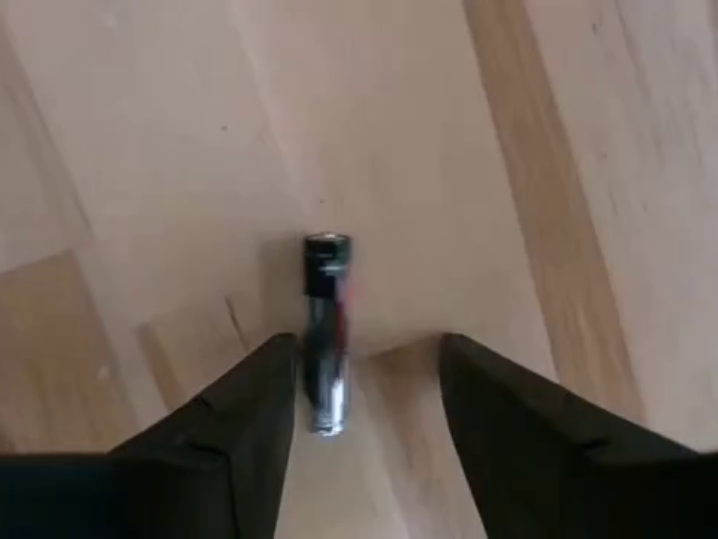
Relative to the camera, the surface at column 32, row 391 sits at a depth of eleven centimetres.
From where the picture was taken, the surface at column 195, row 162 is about ten centimetres away.
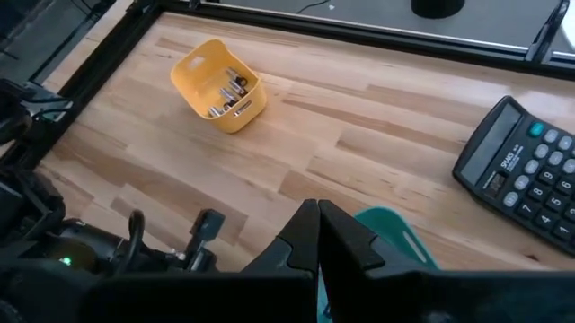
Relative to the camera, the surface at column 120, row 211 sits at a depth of forty-six centimetres.
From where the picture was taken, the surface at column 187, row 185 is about forty-four centimetres away.
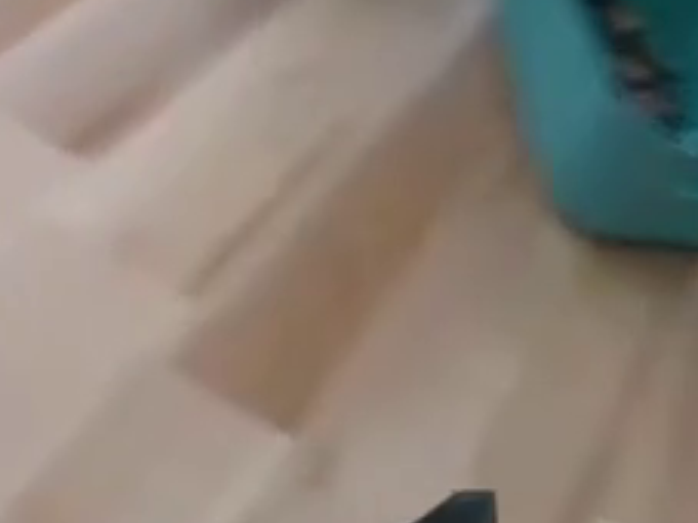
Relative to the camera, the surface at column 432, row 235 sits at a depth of thirty-three centimetres.
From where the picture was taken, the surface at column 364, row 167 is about thirty-four centimetres away.
